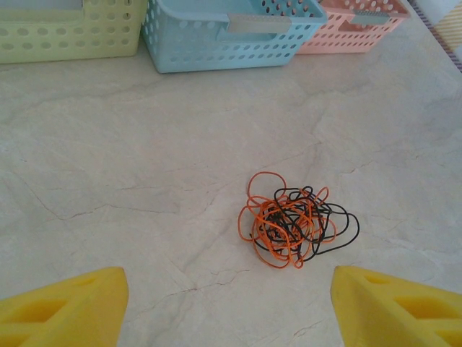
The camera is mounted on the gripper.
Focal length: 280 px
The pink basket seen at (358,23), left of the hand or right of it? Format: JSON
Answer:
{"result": "right"}
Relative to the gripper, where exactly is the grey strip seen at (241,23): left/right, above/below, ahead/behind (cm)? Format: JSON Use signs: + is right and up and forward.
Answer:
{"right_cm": 1.4, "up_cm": 8.4, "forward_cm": 24.8}
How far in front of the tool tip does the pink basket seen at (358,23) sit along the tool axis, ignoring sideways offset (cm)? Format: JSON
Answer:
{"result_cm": 37.9}
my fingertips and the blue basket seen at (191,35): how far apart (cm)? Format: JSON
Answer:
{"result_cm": 25.8}
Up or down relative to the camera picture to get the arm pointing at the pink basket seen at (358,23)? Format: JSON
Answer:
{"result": "up"}
